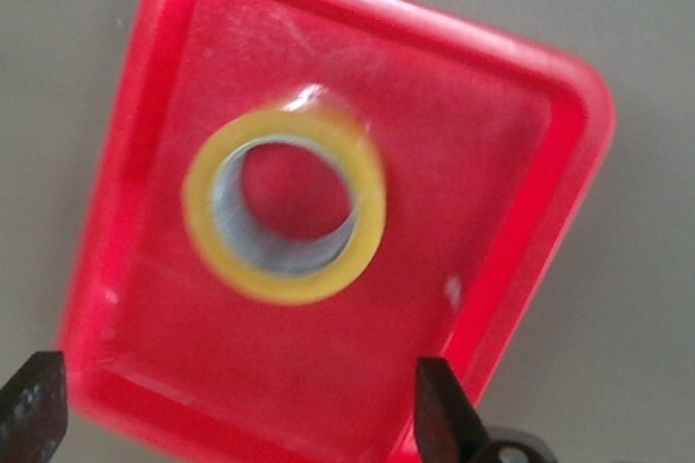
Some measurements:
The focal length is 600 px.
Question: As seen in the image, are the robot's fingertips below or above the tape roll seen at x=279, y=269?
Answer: Below

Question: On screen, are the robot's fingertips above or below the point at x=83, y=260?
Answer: Below

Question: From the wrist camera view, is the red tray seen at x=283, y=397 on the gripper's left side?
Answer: No

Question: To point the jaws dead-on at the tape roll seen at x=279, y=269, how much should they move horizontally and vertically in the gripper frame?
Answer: 9 millimetres to the right, 29 millimetres down

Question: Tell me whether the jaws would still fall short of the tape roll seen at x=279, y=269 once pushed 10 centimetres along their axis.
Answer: Yes

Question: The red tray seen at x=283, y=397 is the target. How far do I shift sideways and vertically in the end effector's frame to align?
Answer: 12 millimetres to the right, 139 millimetres down

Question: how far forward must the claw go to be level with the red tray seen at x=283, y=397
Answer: 235 millimetres

